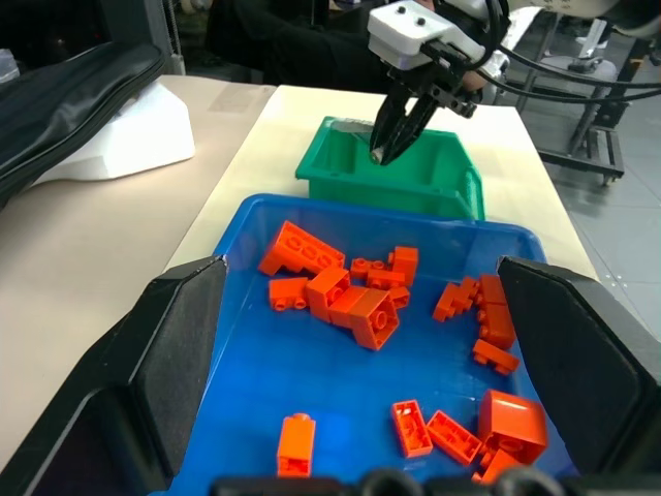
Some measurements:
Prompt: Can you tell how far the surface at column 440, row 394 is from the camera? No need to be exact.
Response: The surface at column 440, row 394 sits about 0.27 m away.

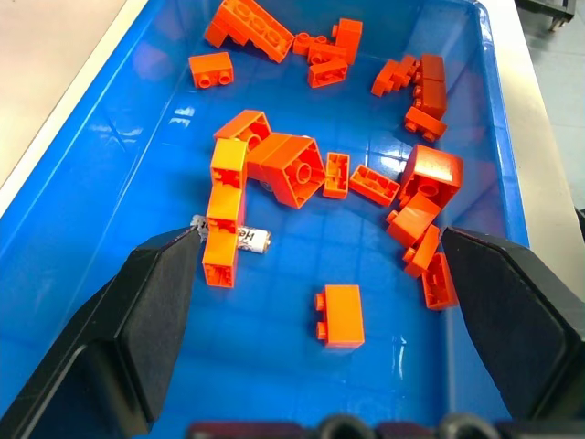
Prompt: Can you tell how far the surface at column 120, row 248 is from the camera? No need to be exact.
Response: The surface at column 120, row 248 sits about 0.20 m away.

